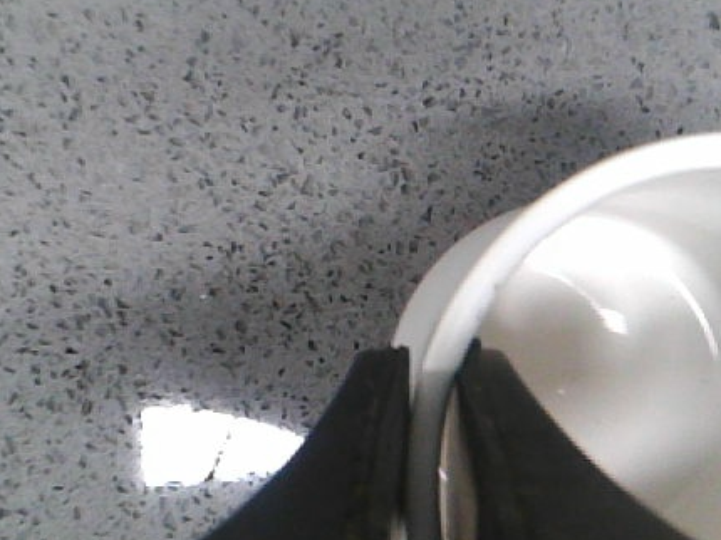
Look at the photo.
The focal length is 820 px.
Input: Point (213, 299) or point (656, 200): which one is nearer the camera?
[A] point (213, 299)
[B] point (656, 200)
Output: [B] point (656, 200)
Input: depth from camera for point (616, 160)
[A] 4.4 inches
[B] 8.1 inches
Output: [A] 4.4 inches
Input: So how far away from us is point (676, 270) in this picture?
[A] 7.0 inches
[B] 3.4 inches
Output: [A] 7.0 inches
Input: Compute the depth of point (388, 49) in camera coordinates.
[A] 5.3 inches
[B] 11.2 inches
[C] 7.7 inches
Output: [C] 7.7 inches
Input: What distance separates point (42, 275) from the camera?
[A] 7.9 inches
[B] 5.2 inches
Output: [A] 7.9 inches
